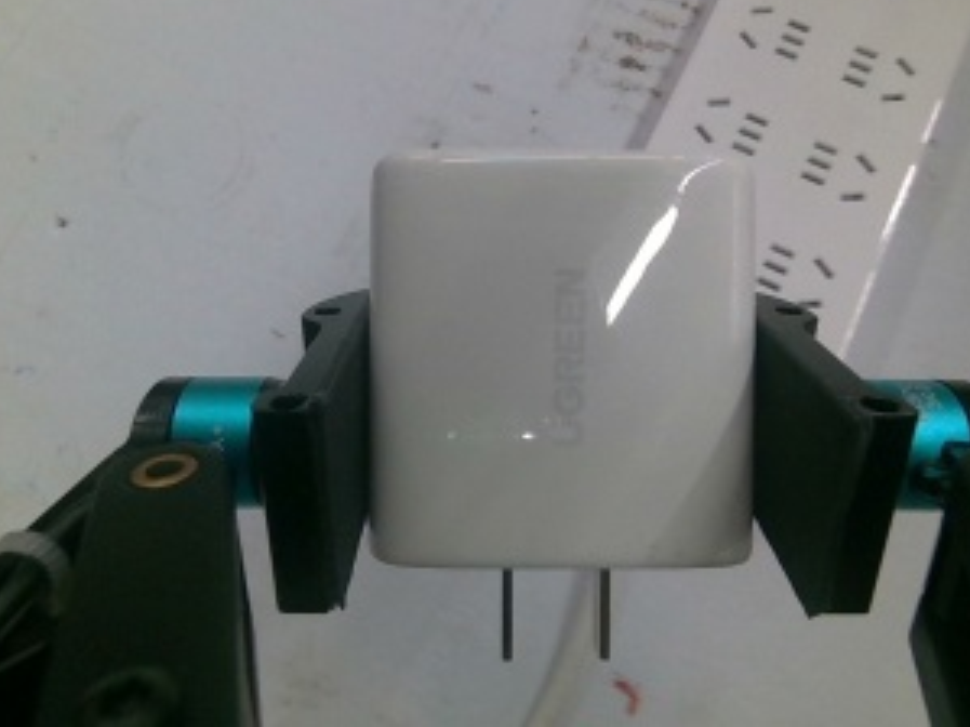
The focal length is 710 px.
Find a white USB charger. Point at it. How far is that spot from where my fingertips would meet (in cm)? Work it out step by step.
Where the fingertips would meet: pixel (546, 384), depth ≈ 11.4 cm
White USB charger: pixel (566, 261), depth ≈ 9.2 cm
Forward = object depth - fingertip depth = 9.2 - 11.4 = -2.2 cm
Right of the fingertips ≈ 0.1 cm
Down from the fingertips ≈ -1.7 cm
Distance = sqrt(forward^2 + right^2 + down^2) = sqrt((-2.2)^2 + 0.1^2 + (-1.7)^2) = 2.8 cm
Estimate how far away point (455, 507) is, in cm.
9.2
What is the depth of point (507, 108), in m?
0.287
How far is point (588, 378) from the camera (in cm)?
9.1
